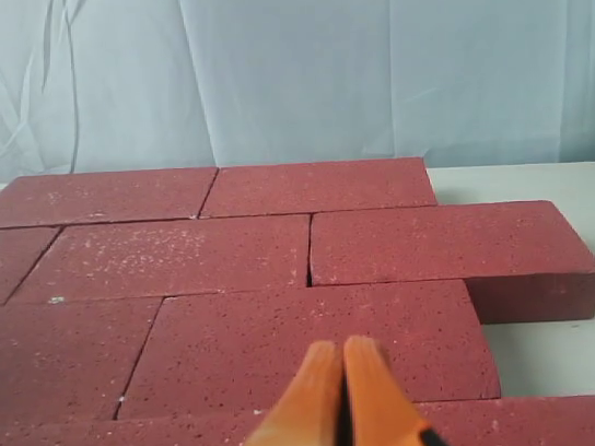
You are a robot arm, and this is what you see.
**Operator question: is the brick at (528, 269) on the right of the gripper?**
Yes

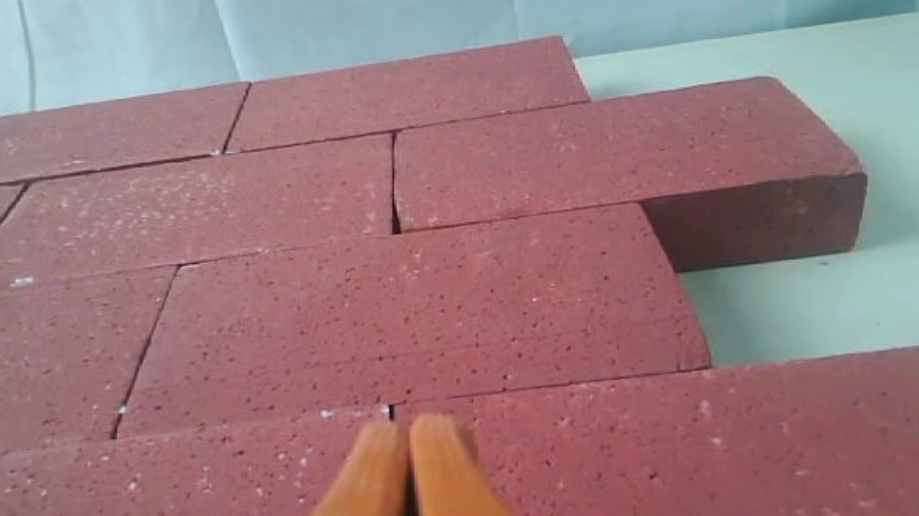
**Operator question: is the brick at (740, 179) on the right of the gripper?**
Yes

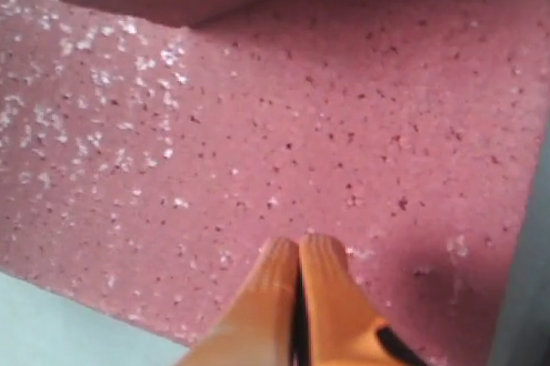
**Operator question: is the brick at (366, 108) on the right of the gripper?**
Yes

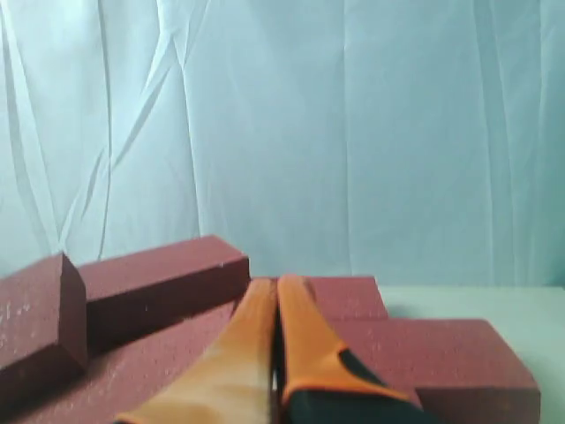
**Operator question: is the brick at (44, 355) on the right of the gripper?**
No

